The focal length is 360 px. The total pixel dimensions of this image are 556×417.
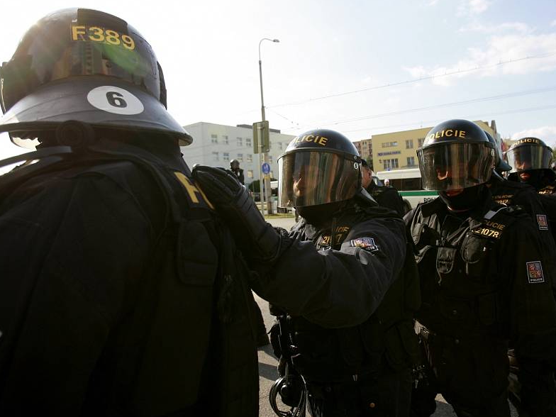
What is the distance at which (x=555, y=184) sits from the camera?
4.53m

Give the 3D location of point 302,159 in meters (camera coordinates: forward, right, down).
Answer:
(2.11, 0.14, -0.28)

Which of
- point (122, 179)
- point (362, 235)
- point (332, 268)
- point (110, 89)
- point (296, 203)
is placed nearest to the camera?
point (122, 179)

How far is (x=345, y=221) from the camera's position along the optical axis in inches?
77.4

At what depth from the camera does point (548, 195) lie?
12.3ft

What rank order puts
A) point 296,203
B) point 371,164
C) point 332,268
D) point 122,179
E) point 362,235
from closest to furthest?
point 122,179 → point 332,268 → point 362,235 → point 296,203 → point 371,164

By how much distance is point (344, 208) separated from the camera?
2.06 m

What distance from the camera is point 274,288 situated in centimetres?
106

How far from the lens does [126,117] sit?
894 mm

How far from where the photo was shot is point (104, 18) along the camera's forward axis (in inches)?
42.4

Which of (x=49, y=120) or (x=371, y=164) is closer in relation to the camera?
(x=49, y=120)

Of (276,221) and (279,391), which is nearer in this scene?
(279,391)

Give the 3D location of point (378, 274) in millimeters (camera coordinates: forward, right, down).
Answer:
(1438, 398, 260)

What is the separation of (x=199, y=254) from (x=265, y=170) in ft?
53.4

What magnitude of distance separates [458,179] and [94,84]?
229cm

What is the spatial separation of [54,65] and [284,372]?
6.29 feet

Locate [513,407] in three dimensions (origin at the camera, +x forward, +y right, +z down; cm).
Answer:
(292, 188, 159)

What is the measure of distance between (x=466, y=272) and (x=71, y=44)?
2231 millimetres

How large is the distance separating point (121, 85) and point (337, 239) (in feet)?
4.06

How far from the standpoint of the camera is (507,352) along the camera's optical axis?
7.50ft

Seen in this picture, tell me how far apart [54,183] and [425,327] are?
235 centimetres

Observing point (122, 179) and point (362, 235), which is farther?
point (362, 235)

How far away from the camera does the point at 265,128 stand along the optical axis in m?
13.5
